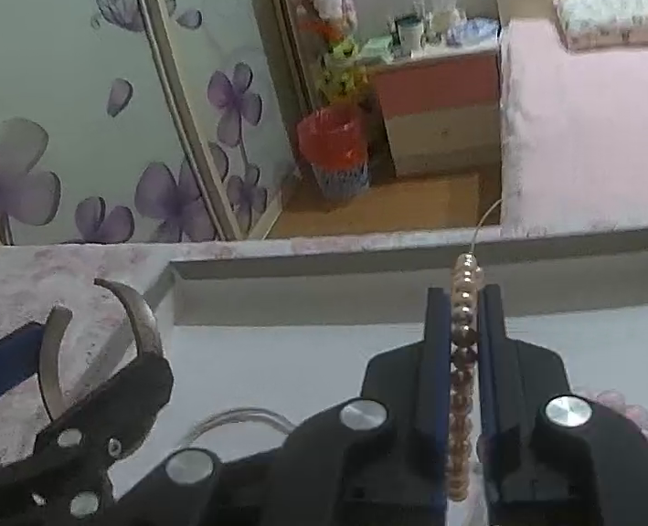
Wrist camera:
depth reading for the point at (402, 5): 2.05 meters
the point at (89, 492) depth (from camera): 0.11 meters
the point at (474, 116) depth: 1.88 meters
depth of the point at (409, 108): 1.95 meters
